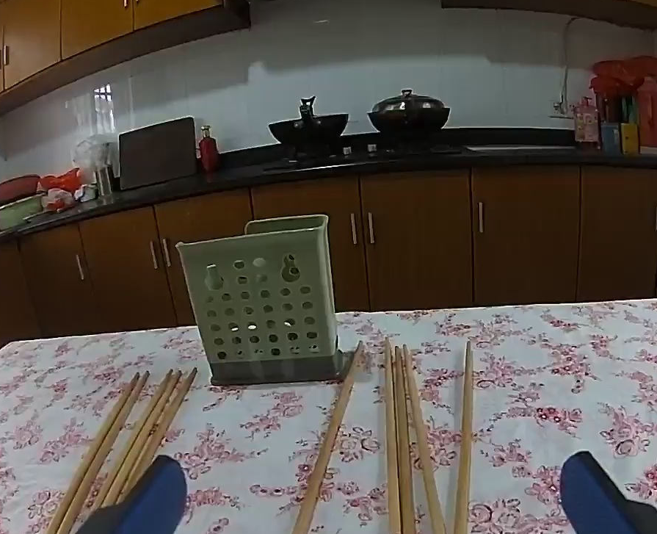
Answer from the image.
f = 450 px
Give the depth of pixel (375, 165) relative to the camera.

About 150 centimeters from the camera.

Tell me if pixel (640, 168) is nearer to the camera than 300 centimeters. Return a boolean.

true

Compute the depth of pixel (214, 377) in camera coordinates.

Looks like 43 centimeters.

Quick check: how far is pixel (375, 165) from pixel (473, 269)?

Somewhere around 50 centimeters.

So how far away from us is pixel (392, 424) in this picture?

32 centimeters, roughly.

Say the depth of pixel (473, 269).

155 centimeters.

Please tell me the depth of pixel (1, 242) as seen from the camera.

It's 159 centimeters away.

